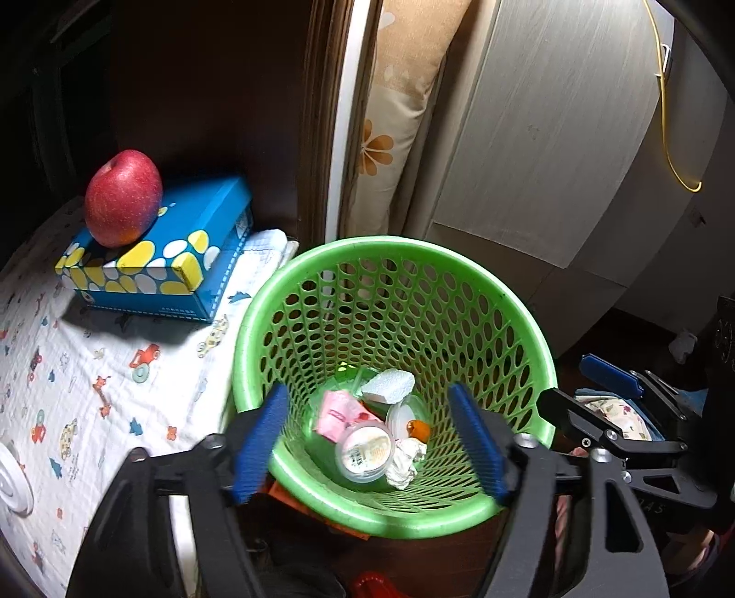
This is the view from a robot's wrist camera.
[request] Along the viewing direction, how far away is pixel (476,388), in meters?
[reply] 0.319 m
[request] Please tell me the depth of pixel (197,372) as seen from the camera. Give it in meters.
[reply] 0.217 m
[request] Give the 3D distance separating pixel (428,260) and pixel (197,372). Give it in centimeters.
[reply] 25.7 cm
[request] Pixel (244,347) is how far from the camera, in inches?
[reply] 7.4 in
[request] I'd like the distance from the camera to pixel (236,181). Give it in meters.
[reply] 0.259 m
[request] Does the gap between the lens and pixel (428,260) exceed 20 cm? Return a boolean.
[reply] true
